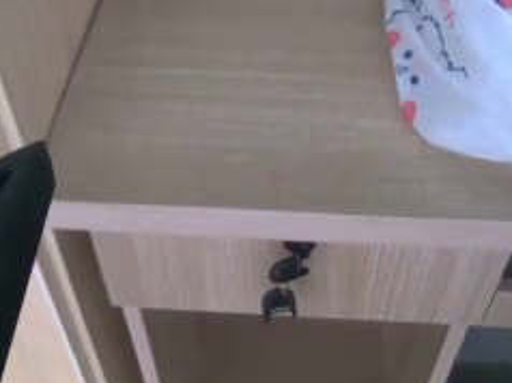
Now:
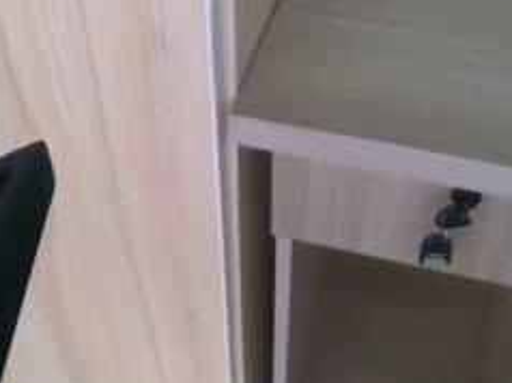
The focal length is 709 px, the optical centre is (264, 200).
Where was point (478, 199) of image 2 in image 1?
[311, 248]
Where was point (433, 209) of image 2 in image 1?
[267, 264]
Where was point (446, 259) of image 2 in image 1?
[291, 309]
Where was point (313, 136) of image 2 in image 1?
[122, 210]
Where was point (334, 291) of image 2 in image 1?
[220, 322]
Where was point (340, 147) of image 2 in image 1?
[155, 217]
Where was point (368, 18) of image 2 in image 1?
[177, 62]
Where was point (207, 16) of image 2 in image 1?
out of view
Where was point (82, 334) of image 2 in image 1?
out of view
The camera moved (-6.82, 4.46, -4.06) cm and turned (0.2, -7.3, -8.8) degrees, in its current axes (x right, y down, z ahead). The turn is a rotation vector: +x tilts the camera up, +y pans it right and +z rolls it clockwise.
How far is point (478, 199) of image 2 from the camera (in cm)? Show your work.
In image 1: (311, 248)
Lens distortion: small
With the camera's turn undone = (311, 248) rotated by (-0.2, 7.3, 8.8) degrees = (394, 265)
Disparity in x = 394 − 478 = -84 px
Pixels from centre = 394 − 264 = 130 px
Depth = (focal length × move right − pixels from centre × move ahead) / disparity = (709 × (-6.82) − 130 × (-4.06)) / (-84) = (-4835.38 − (-527.8)) / (-84) = -4307.58 / (-84) = 51.3 cm
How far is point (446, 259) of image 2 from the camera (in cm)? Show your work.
In image 1: (291, 309)
Lens distortion: small
With the camera's turn undone = (291, 309) rotated by (-0.2, 7.3, 8.8) degrees = (365, 323)
Disparity in x = 365 − 446 = -81 px
Pixels from centre = 365 − 264 = 101 px
Depth = (focal length × move right − pixels from centre × move ahead) / disparity = (709 × (-6.82) − 101 × (-4.06)) / (-81) = (-4835.38 − (-410.06)) / (-81) = -4425.32 / (-81) = 54.6 cm
